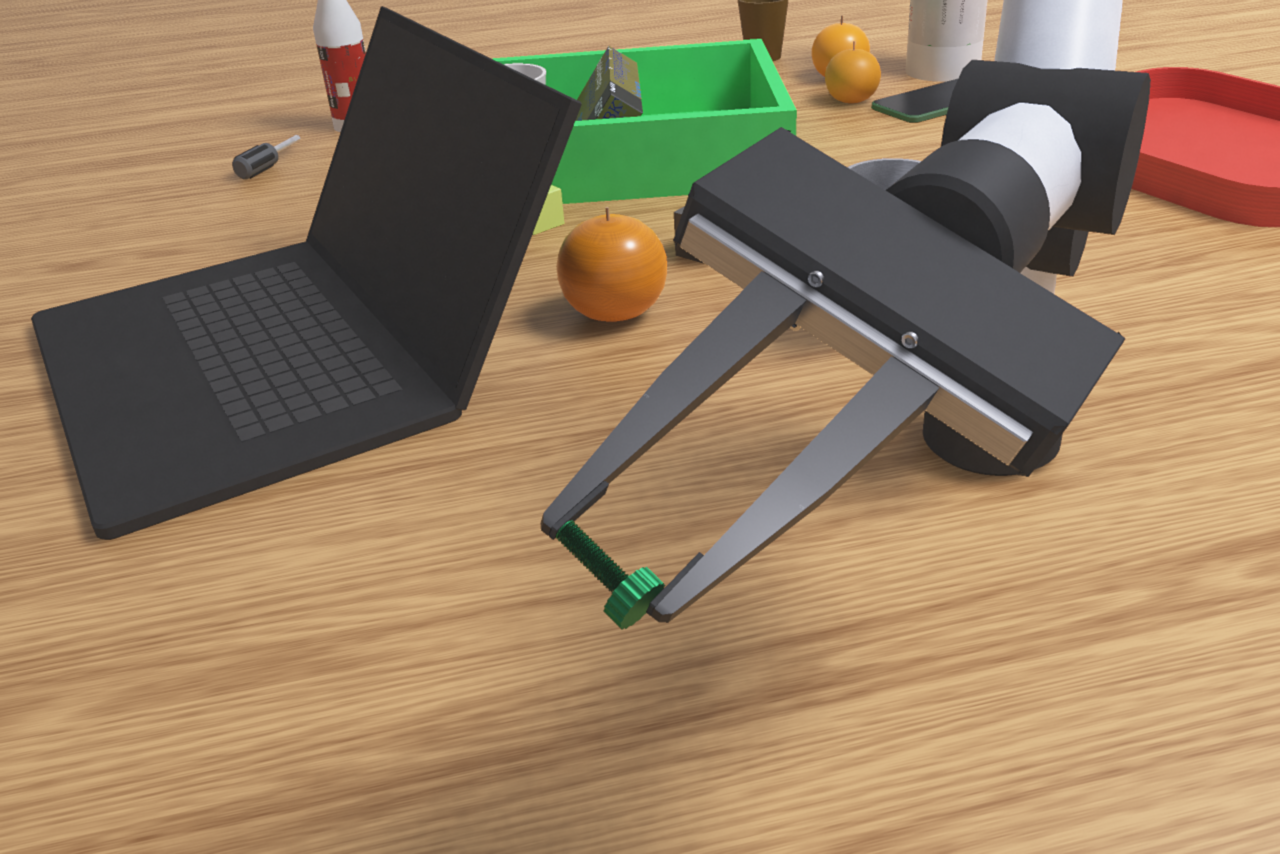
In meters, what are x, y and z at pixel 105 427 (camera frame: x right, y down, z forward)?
(-0.361, 0.000, 0.759)

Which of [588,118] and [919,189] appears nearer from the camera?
[919,189]

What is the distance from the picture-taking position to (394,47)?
0.92 m

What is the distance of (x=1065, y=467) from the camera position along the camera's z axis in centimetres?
67.5

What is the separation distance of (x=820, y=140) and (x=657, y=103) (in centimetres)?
20.4

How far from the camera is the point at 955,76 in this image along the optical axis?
1327 mm

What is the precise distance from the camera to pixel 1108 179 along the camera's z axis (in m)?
0.42

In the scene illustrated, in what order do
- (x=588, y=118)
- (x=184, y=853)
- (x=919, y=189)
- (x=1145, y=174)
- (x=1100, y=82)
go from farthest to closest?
(x=588, y=118), (x=1145, y=174), (x=184, y=853), (x=1100, y=82), (x=919, y=189)

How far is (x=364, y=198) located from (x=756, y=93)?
19.40 inches

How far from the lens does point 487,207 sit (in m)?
0.76

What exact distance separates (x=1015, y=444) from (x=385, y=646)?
36.7 centimetres

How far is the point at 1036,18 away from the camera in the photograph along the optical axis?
1.511 ft

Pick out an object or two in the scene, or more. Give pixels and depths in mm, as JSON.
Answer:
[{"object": "screwdriver", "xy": [259, 158], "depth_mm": 1191}]

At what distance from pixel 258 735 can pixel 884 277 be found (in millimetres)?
372

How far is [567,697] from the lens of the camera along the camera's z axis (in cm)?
54.3

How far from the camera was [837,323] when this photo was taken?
0.34m

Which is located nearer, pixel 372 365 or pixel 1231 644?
pixel 1231 644

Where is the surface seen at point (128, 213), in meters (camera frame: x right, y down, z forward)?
(-0.513, -0.214, 1.129)
